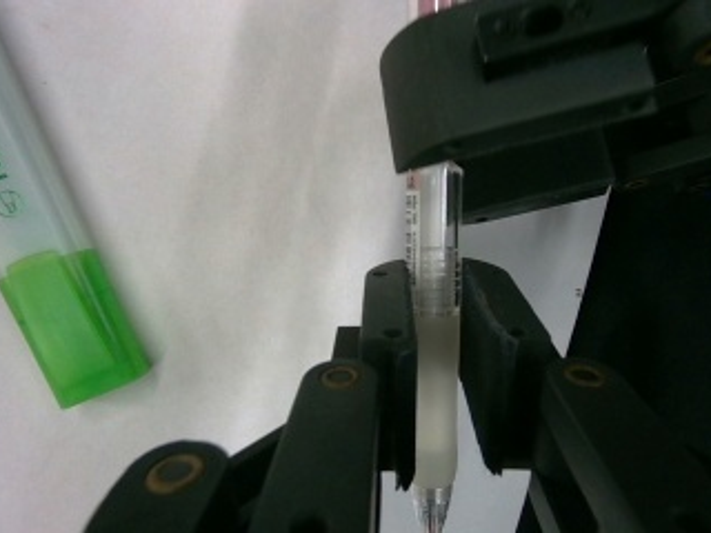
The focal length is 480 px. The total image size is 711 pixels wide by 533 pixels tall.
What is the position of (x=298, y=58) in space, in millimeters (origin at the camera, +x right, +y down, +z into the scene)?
(-18, -66, 154)

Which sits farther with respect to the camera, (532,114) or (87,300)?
(87,300)

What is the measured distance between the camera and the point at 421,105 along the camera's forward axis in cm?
6.5

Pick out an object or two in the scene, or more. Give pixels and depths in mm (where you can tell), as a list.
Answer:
- green highlighter (27, 223): 135 mm
- clear pen (434, 334)

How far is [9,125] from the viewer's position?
0.135m

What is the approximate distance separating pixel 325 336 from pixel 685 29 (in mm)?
124

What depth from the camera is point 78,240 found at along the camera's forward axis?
140 mm

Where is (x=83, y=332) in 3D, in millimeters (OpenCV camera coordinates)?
(-74, 18, 138)

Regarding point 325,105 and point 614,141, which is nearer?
point 614,141

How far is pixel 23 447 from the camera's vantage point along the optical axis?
5.93 inches

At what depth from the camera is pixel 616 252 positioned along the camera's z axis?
17.1 cm

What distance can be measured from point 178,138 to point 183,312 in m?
0.053

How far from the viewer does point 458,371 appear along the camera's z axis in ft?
0.300

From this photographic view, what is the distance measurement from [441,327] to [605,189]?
55 millimetres

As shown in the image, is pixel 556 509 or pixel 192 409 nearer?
pixel 556 509

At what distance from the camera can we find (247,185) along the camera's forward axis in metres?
0.154

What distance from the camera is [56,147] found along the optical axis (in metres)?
0.147

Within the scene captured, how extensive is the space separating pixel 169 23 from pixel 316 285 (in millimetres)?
91
